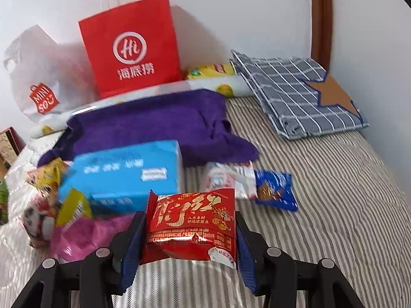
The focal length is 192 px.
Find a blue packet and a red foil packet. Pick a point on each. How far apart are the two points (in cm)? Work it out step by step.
Blue packet: at (275, 190), depth: about 21.2 cm
Red foil packet: at (191, 224), depth: about 9.6 cm
Difference across the image: about 10.2 cm
Depth difference = 21.2 - 9.6 = 11.6 cm
Distance = sqrt(difference across the image^2 + depth difference^2) = sqrt(10.2^2 + 11.6^2) = 15.4 cm
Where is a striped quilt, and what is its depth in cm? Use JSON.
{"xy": [331, 199], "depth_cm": 19.9}
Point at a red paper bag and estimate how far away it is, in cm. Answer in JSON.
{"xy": [132, 47], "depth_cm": 37.6}
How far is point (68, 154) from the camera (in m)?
0.339
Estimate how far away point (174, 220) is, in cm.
10.0
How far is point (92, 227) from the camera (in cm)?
16.2
